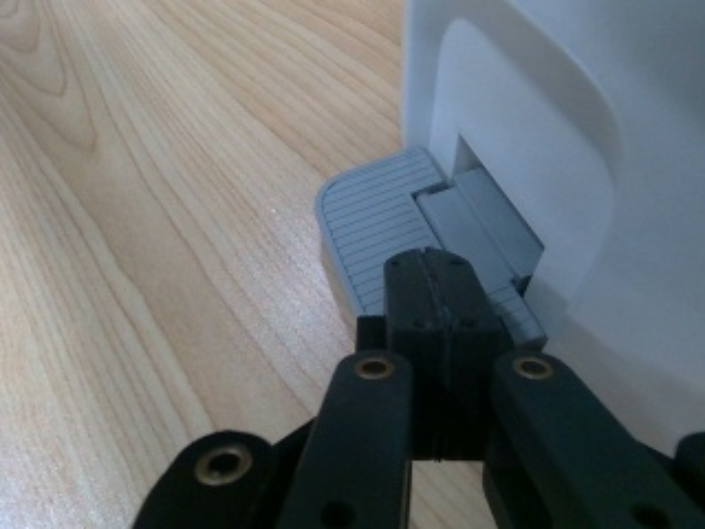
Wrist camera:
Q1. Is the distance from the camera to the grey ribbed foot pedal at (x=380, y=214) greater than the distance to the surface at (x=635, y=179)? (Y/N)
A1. Y

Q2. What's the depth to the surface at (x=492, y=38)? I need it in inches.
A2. 3.4 in

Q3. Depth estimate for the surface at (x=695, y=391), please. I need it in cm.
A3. 6.6 cm

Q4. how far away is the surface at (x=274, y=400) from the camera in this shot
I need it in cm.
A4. 11.5 cm

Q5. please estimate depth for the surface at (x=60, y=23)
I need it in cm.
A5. 22.7 cm

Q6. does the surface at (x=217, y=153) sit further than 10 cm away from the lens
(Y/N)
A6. Y

